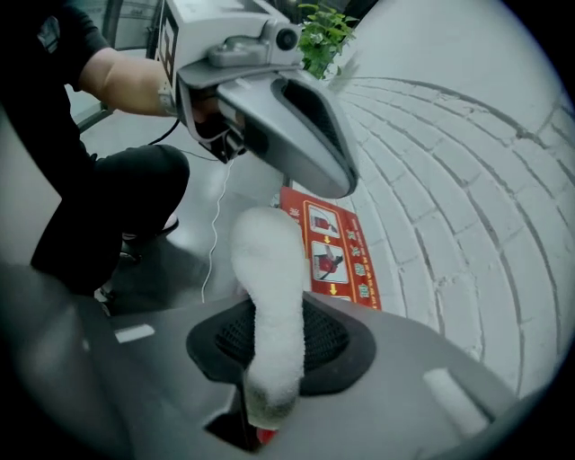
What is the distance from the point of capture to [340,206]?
1.533ft

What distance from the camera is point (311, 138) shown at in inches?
2.73

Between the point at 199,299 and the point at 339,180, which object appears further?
the point at 199,299

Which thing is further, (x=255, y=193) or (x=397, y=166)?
(x=255, y=193)

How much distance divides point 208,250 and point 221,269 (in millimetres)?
126

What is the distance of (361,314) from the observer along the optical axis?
2.28 inches

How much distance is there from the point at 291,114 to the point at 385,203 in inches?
13.50

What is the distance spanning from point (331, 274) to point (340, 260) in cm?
3.3

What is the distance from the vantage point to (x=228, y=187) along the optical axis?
3.086ft

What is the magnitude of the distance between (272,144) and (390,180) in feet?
1.221

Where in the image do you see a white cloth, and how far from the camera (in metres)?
[269,296], 0.078 metres

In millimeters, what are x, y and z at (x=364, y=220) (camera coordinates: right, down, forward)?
(221, -12, 352)

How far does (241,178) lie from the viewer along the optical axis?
104.5cm

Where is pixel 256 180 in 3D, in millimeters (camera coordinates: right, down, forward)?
(-254, -382, 1109)

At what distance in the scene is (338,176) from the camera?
0.075 meters

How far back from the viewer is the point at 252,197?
98.5 centimetres

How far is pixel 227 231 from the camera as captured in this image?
0.761 meters

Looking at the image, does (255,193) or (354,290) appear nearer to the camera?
(354,290)
